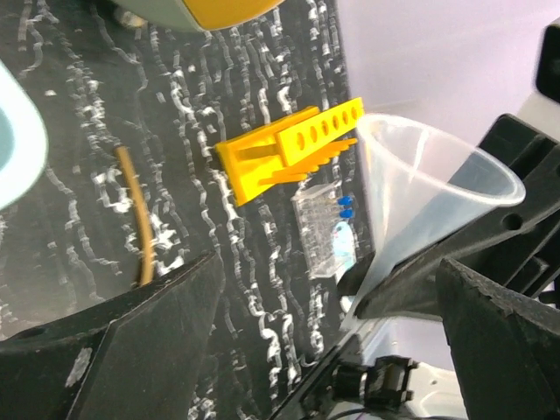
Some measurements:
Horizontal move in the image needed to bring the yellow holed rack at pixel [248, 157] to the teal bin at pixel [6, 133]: left.
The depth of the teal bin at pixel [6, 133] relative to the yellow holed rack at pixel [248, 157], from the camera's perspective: closer.
